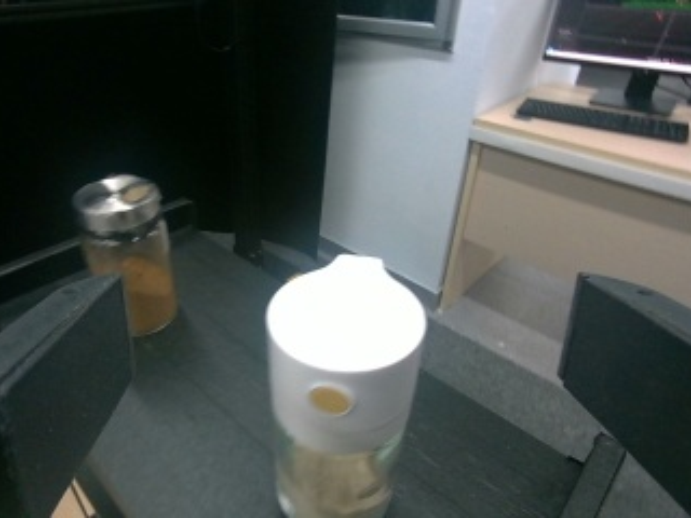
Tell me the distance between the surface at (635, 264) and the surface at (614, 214). In m, please.
around 0.16m
How far back from the lens is the surface at (610, 156) in m?
around 1.32m
Give me the depth of the surface at (681, 229). In m, please.
around 1.30m
Work out how far the surface at (564, 193) is from the surface at (618, 260). In m, please.
around 0.25m
What distance is the surface at (610, 162) from the camera at in m?
around 1.31m
If I'm looking through this camera, how far away is the surface at (635, 264) in m?
around 1.42m
How far is the surface at (610, 162) located from the surface at (610, 156) in m?
around 0.02m
